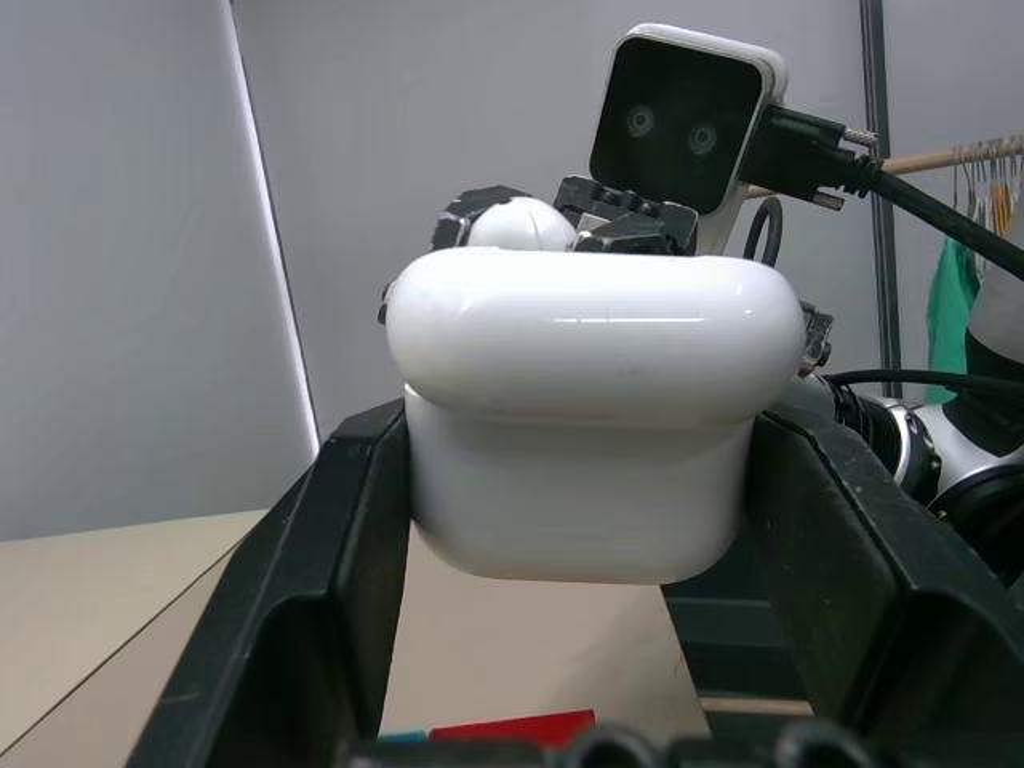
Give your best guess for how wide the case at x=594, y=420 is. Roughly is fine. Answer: roughly 5 centimeters
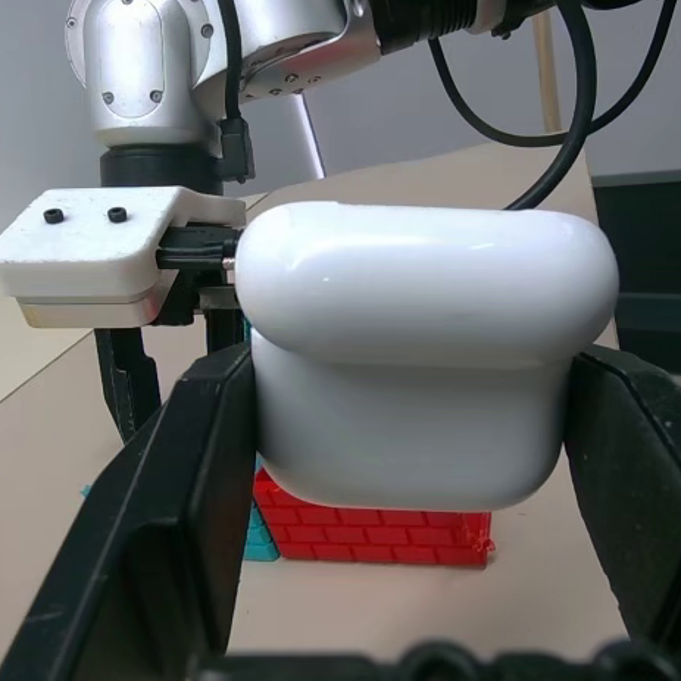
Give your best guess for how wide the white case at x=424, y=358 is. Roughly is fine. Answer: roughly 5 centimeters
